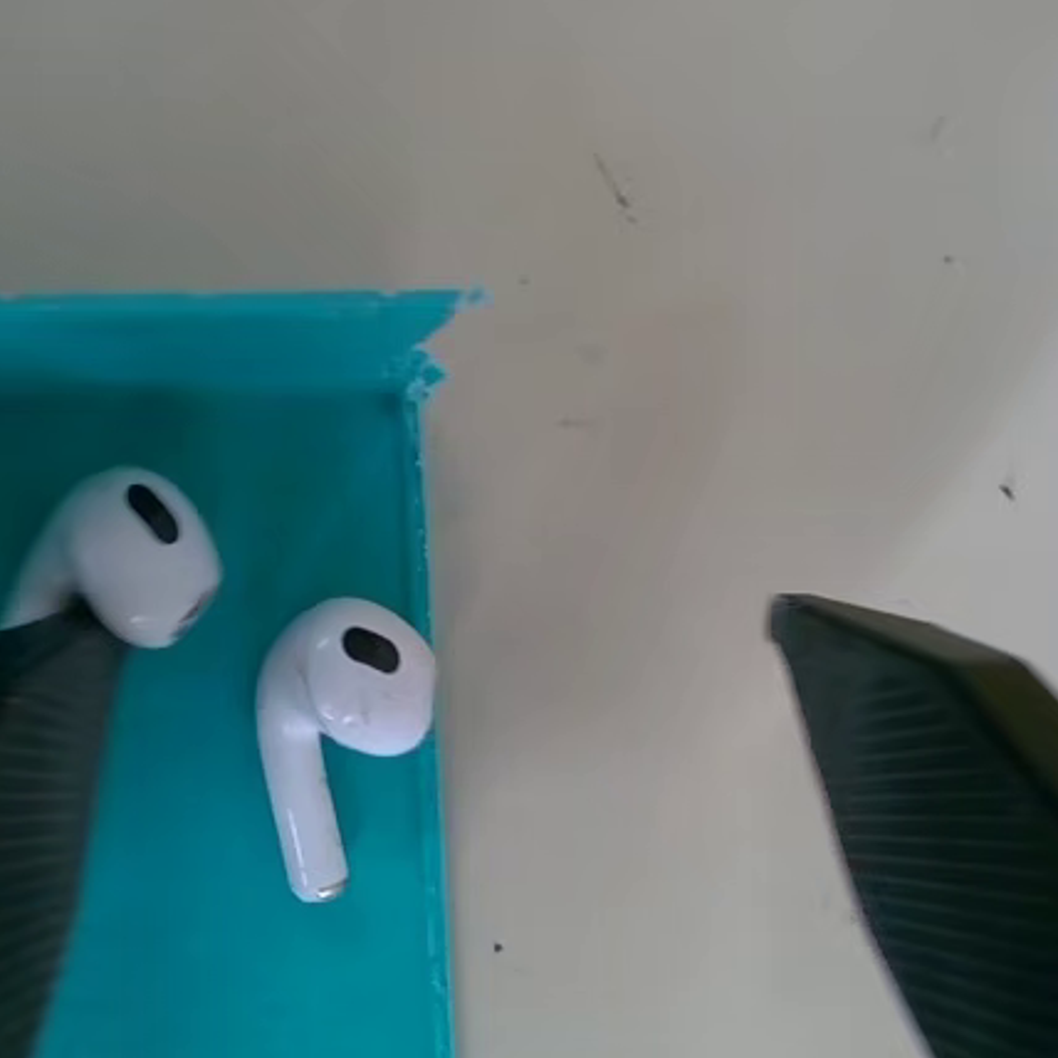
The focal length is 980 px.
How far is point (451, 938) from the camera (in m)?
0.114
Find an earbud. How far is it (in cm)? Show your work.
Pixel: (127, 545)
Edges: (37, 542), (221, 568)
Apparent size = √((221 − 37)² + (568 − 542)²) = 186 px
True size ≈ 1.8 cm
Distance = focal length × true size / apparent size = 980 × 1.8 / 186 = 9.5 cm
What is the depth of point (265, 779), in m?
0.106
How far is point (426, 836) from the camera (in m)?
0.111
